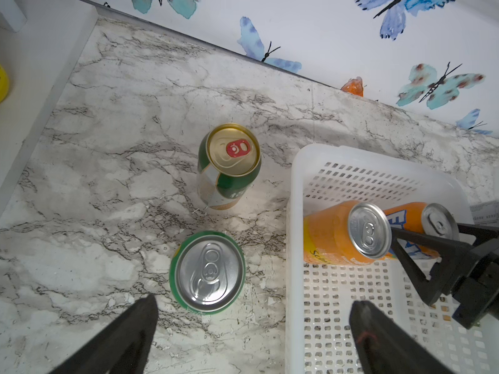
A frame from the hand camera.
[INFO] offset from gripper axis to the bright green can seen at column 230, row 150: 2.2 cm to the left and 2.9 cm up
[INFO] distance, fingertips to the orange can seen at column 346, row 231: 14.1 cm
[INFO] the bright green can seen at column 230, row 150 distance from lens: 20.1 cm
[INFO] the basket seen at column 336, row 174 sideways correction: 10.9 cm to the right
